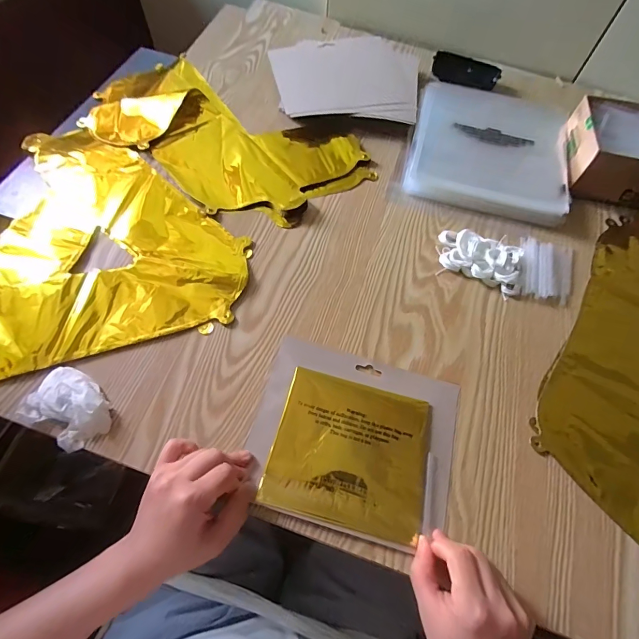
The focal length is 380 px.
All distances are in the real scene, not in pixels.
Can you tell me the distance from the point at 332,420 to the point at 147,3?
109.8 centimetres

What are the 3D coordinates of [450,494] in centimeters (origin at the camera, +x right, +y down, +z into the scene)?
(12.2, 16.3, 35.3)

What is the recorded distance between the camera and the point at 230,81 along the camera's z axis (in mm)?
630

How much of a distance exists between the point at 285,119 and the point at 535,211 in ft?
1.27

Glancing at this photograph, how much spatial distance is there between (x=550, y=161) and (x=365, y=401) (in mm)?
446

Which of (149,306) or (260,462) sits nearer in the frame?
(260,462)

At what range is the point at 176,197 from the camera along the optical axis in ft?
1.62

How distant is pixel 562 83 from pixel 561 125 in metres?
0.16

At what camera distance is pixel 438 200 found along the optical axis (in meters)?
0.52

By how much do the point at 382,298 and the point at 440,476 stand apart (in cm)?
20.0

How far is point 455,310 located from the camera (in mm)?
446

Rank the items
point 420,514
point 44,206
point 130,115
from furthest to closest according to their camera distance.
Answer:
point 130,115 → point 44,206 → point 420,514

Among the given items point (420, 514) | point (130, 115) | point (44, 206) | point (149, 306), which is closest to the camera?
point (420, 514)

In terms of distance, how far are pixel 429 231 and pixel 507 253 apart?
0.10 metres

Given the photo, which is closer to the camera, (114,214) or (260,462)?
(260,462)

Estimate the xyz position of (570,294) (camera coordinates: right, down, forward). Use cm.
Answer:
(30.6, -3.1, 46.4)

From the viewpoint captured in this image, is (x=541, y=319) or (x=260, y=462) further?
(x=541, y=319)

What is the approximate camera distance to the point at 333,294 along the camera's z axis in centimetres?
44.7

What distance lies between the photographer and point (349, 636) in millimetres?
424

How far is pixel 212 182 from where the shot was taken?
1.672 ft

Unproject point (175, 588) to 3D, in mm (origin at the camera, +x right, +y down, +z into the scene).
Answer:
(-164, 306, 433)

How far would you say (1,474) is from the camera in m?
0.73

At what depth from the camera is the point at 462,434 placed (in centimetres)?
38.0
